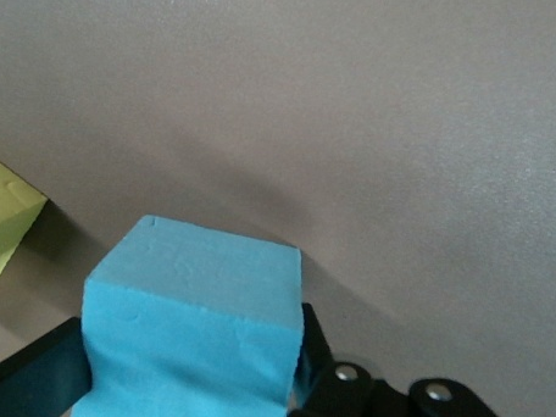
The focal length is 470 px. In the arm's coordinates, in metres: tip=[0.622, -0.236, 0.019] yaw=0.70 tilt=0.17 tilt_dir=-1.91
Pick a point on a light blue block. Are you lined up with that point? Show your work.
Light blue block: pixel (194, 324)
Spot straight below the gripper: (188, 337)
Offset right in the image ~ 0.009 m
Offset up in the image ~ 0.025 m
Image right, in the arm's axes = (cos(yaw), sin(yaw)) = (cos(0.70), sin(0.70)) = (0.765, 0.644)
Image up, in the arm's axes = (-sin(yaw), cos(yaw)) = (-0.644, 0.765)
Move = offset right * image right + offset up * image up = 0.009 * (0.765, 0.644) + 0.025 * (-0.644, 0.765) = (-0.009, 0.025) m
New position = tip + move = (0.622, -0.236) + (-0.009, 0.025) = (0.613, -0.211) m
Length of the move = sqrt((-0.009)**2 + 0.025**2) = 0.027 m
Lined up (within 0.02 m)? 0.027 >= 0.02, so no
